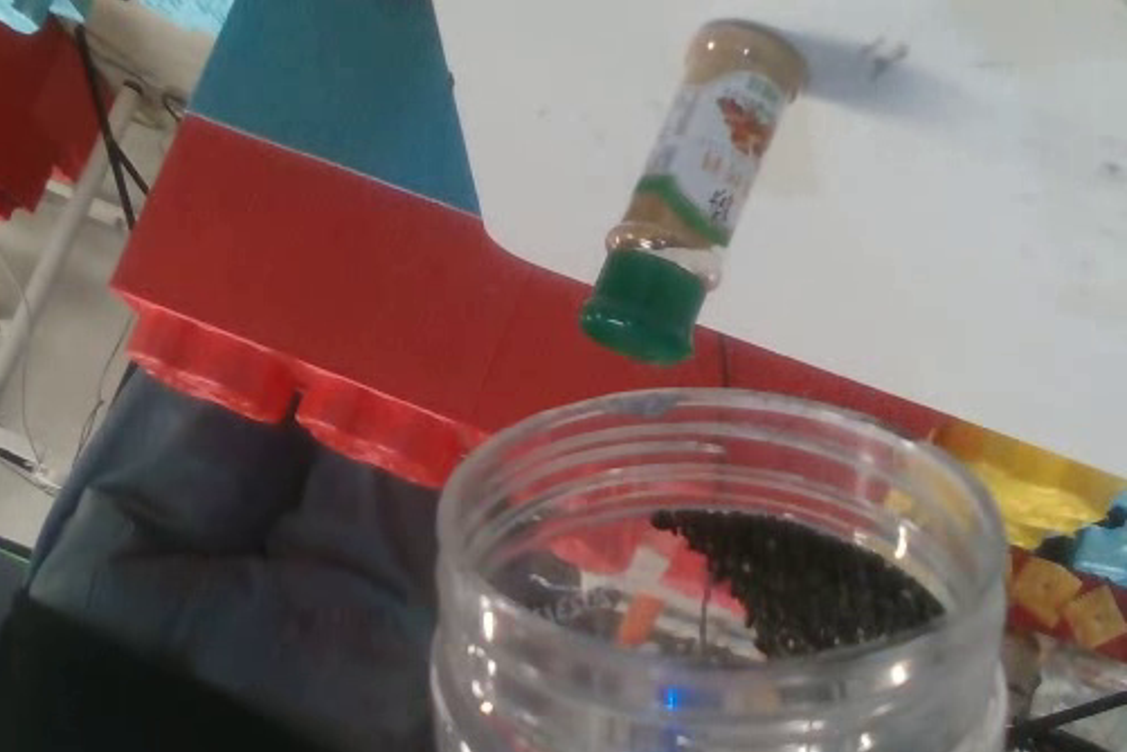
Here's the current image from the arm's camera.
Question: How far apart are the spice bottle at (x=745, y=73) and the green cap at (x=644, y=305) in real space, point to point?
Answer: 0.077 m

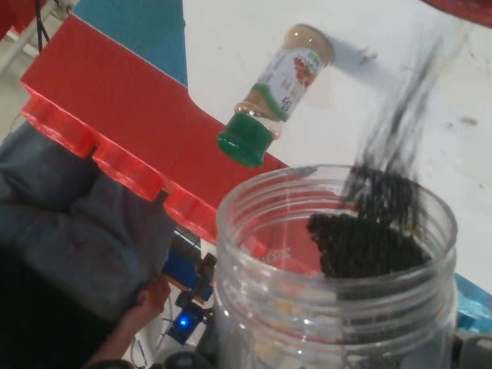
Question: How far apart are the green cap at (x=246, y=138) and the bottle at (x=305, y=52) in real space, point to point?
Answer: 0.073 m

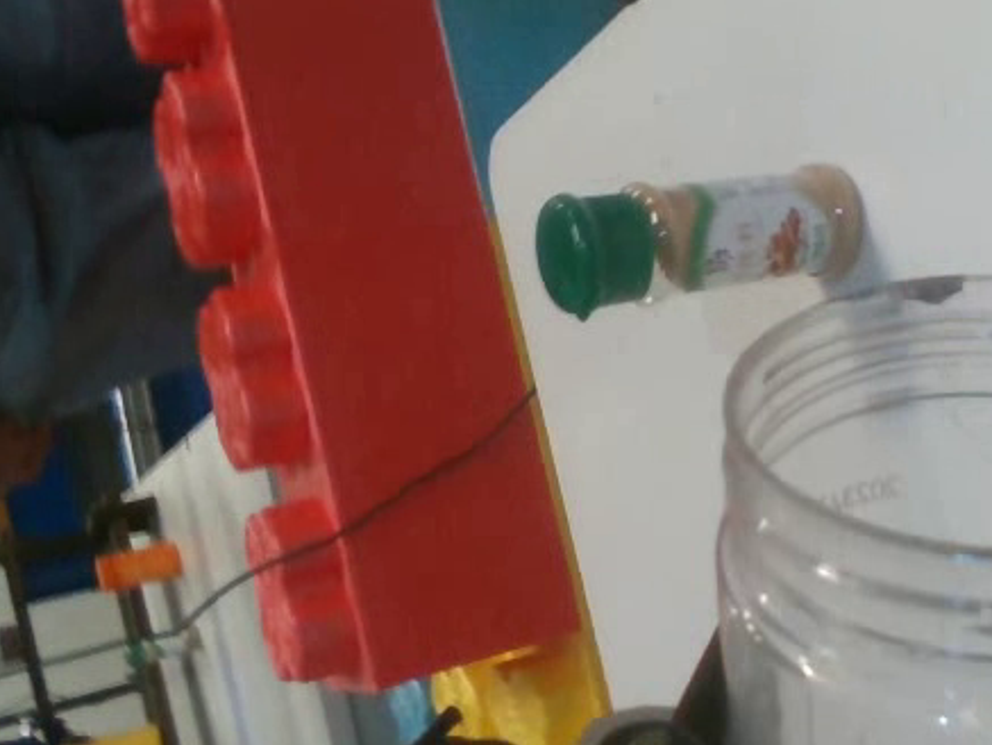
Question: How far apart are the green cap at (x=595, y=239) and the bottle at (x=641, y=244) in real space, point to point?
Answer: 0.015 m

